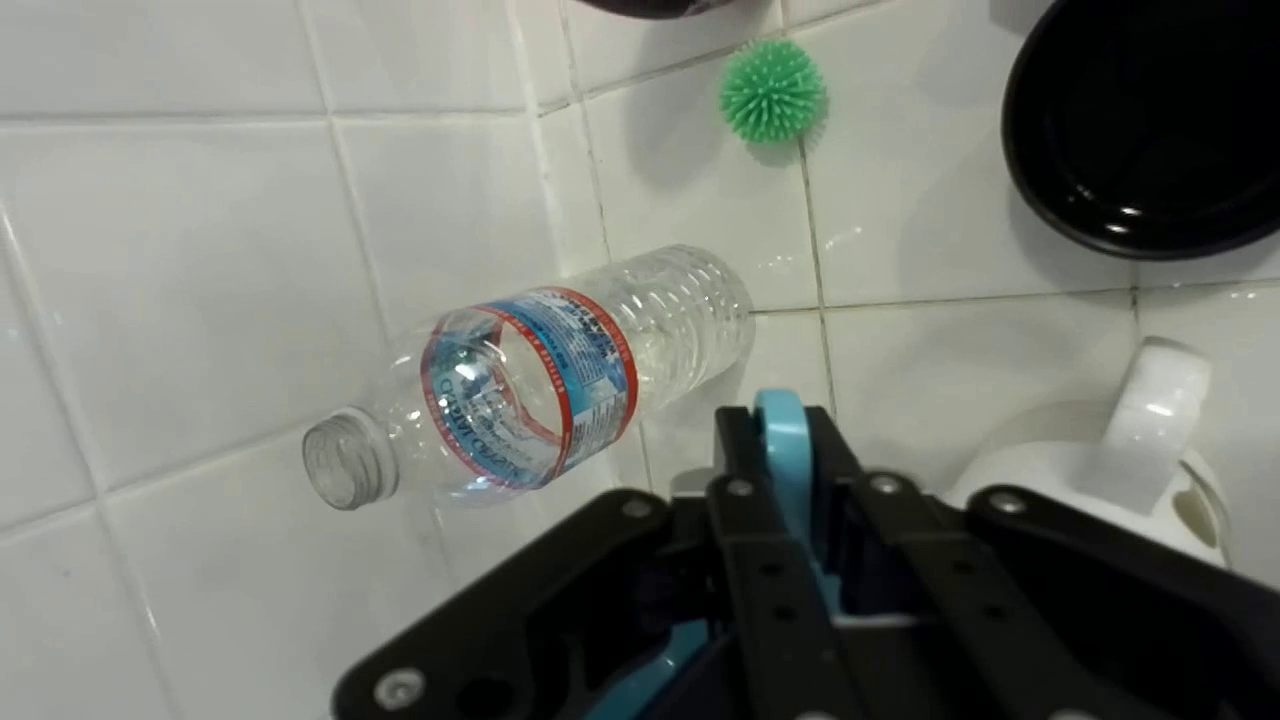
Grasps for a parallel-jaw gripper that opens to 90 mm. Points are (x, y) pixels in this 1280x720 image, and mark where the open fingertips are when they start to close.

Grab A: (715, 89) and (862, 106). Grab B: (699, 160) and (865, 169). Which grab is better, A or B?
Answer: A

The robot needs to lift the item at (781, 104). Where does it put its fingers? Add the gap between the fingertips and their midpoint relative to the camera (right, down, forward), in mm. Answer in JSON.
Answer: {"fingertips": [[778, 168], [790, 18]], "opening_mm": 56, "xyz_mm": [56, -108, 291]}

